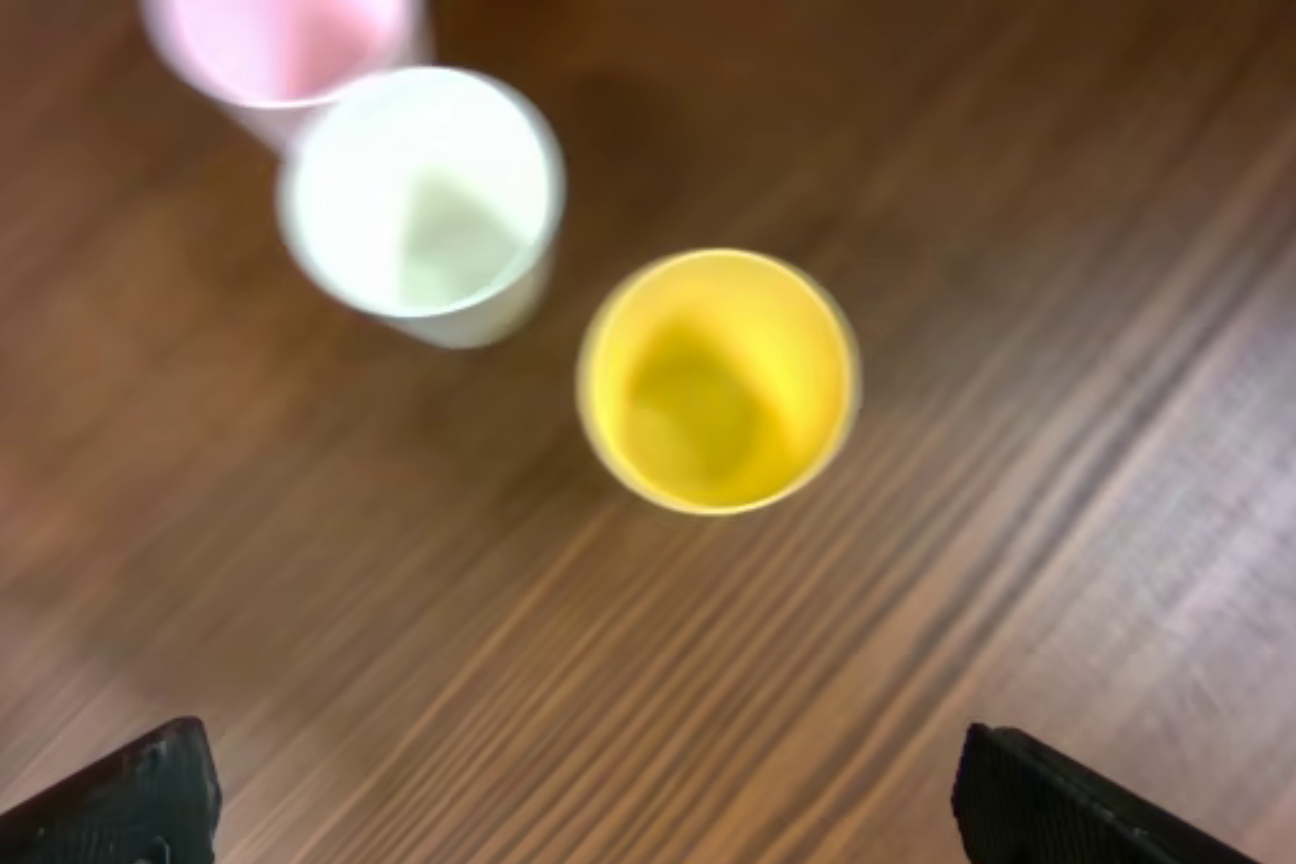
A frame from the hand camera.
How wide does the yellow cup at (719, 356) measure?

about 79 millimeters

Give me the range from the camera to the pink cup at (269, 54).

about 302 millimeters

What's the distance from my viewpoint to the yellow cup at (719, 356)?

about 315 millimeters

